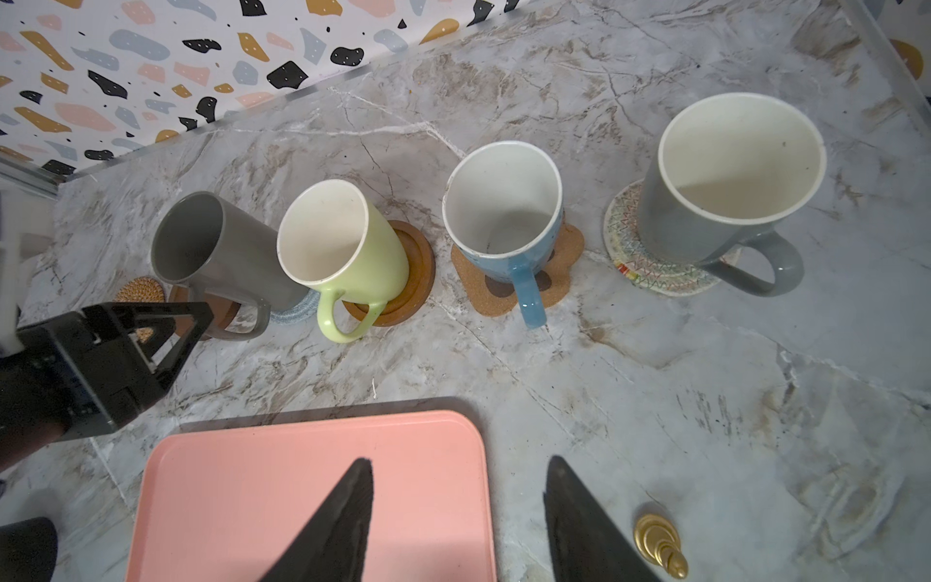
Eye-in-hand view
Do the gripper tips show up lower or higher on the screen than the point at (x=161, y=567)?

Higher.

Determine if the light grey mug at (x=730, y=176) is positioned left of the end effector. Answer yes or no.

No.

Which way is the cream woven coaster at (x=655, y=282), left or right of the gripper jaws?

right

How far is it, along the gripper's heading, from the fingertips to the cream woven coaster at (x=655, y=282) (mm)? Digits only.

185

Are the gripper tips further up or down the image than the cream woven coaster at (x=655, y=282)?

Down.

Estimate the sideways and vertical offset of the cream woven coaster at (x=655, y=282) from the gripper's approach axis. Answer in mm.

right 169, then down 32

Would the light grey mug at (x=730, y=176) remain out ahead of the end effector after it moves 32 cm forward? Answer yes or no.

No.

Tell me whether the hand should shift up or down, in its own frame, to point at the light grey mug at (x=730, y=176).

up

